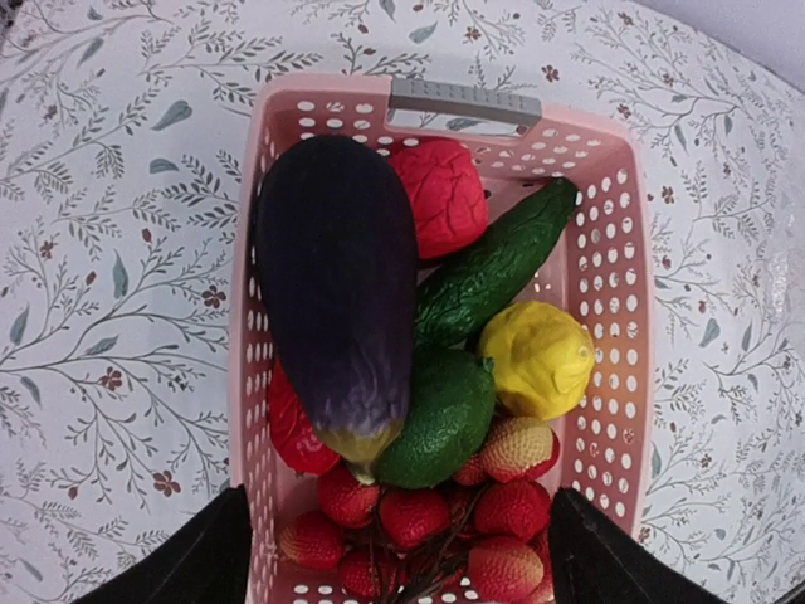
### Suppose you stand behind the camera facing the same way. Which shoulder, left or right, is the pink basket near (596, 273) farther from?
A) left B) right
A

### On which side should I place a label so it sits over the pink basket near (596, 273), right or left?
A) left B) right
B

